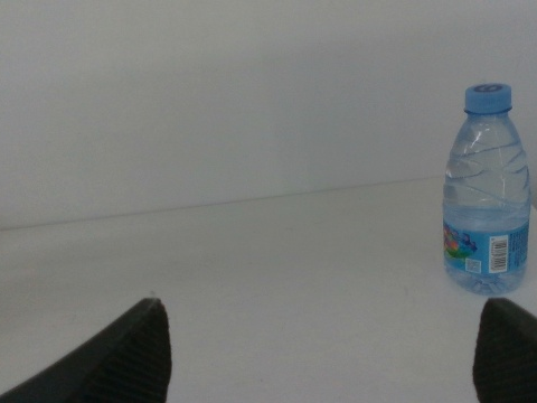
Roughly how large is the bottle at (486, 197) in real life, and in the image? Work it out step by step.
Physical span ≈ 16.4 cm
Edges: (486, 84), (486, 293)
Apparent span = 293 − 84 = 209 px
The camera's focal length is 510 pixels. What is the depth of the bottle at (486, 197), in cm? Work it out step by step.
Distance = focal length × physical span ÷ apparent span = 510 × 16.4 ÷ 209 = 40.0 cm
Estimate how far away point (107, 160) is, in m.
0.650
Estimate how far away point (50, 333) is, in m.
0.445
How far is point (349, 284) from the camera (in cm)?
45.7
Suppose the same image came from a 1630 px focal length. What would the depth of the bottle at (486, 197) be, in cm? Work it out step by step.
Distance = focal length × physical span ÷ apparent span = 1630 × 16.4 ÷ 209 = 127.9 cm
